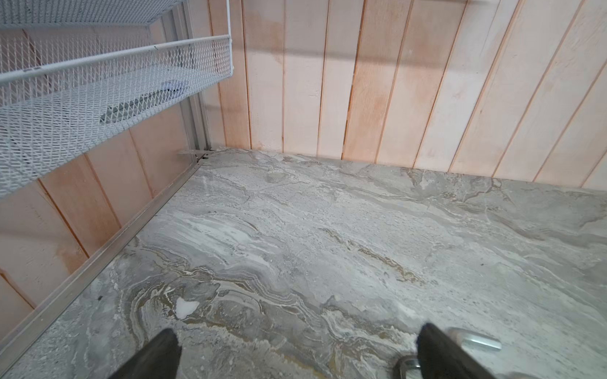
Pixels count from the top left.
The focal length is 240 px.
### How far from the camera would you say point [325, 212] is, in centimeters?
Maybe 33.0 centimeters.

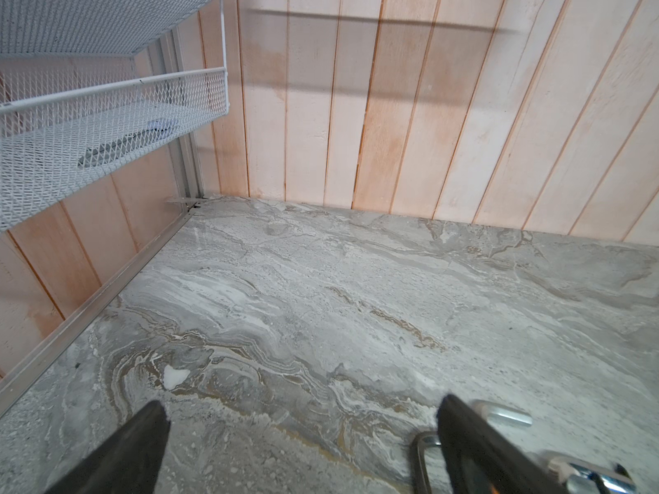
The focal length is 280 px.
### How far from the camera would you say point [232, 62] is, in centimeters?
Maybe 39.9 centimeters.

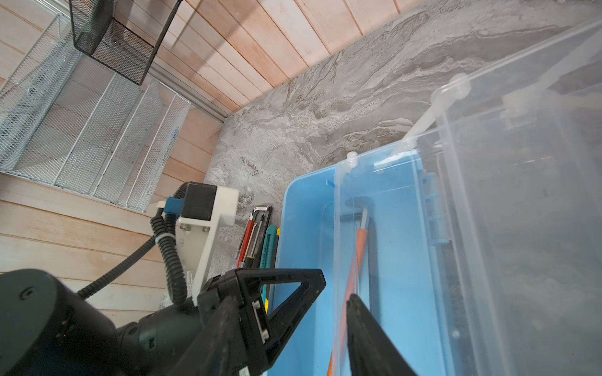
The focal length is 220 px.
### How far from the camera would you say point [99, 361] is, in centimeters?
Maybe 11.9 centimeters.

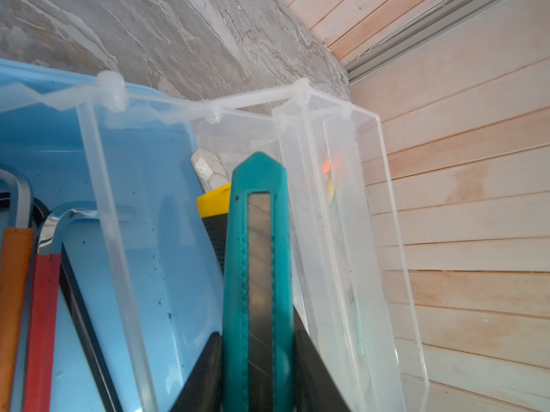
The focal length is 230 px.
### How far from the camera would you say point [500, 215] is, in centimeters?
Maybe 43.4 centimeters.

